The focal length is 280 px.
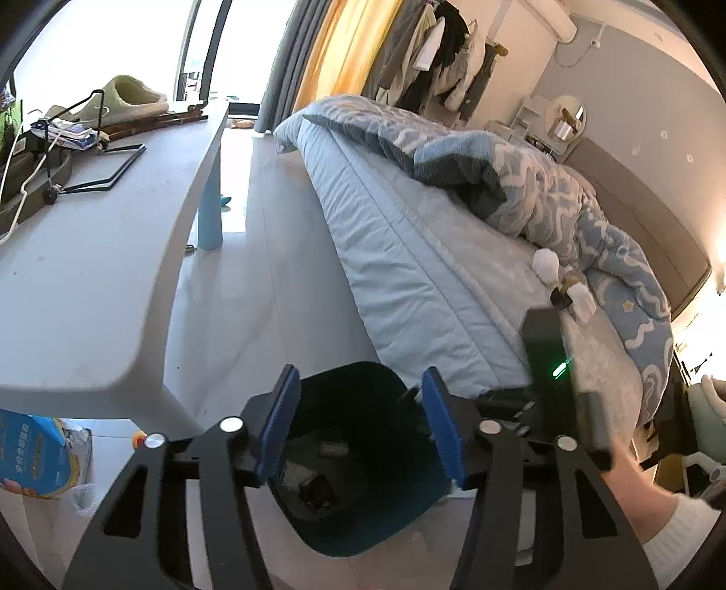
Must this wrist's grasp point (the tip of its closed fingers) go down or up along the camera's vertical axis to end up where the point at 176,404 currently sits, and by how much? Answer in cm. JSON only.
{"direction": "down", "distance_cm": 6.8}

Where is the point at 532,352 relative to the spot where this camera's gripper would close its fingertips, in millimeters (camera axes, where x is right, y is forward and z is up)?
(92, -4, 7)

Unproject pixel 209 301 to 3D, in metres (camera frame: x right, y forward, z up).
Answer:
(-0.407, 0.672, -0.002)

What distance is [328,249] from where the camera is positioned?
0.96m

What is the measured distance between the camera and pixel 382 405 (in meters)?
0.41

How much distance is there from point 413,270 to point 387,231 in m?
0.11

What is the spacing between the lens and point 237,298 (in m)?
0.71

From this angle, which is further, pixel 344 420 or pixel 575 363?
pixel 344 420

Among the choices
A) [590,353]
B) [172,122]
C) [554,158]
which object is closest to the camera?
[590,353]

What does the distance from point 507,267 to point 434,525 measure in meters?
0.39

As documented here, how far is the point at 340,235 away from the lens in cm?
64.2

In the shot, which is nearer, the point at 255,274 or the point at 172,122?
the point at 172,122

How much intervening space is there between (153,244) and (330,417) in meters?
0.44

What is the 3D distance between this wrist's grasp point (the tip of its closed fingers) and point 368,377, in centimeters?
27.6

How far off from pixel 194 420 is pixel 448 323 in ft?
1.14

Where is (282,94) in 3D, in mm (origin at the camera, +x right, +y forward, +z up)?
(-507, 1378, 1330)

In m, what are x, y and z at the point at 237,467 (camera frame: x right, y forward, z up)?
(-0.033, 0.060, -0.045)

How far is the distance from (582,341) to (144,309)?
0.48m

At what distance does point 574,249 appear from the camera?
0.54 m

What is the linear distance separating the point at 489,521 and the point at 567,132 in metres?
2.66

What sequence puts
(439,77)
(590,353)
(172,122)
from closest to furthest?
(590,353), (172,122), (439,77)

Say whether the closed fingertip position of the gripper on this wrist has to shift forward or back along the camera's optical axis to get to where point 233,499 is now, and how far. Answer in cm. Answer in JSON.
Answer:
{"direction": "back", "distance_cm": 8.3}

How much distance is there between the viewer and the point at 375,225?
51.3 cm

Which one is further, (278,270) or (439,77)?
(439,77)

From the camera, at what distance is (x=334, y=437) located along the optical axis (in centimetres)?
53.1

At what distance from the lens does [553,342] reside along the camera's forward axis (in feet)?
0.39

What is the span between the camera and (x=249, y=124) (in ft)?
5.20
